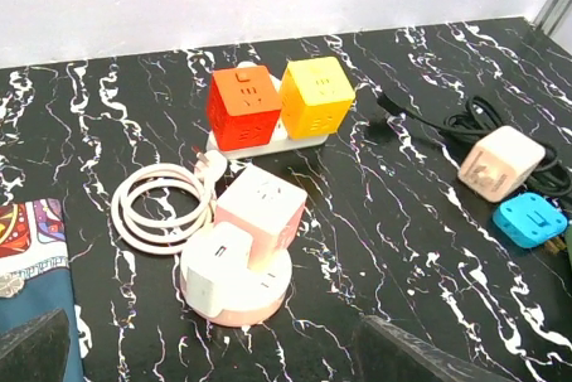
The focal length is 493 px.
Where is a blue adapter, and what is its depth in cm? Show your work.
Pixel: (529, 220)
Edge pixels: (510, 199), (550, 239)
Span in pixels = sqrt((550 - 510)**2 + (239 - 199)**2) = 57 px
Actual span ~ 5.7 cm
Depth = focal length * actual span / span in pixels = 493 * 5.7 / 57 = 49.3 cm
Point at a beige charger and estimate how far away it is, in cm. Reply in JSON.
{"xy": [500, 163], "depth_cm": 53.0}
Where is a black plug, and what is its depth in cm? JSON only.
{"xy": [387, 102], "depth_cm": 63.0}
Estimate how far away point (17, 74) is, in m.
0.622
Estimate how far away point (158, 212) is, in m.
0.507
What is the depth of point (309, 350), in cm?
42.9
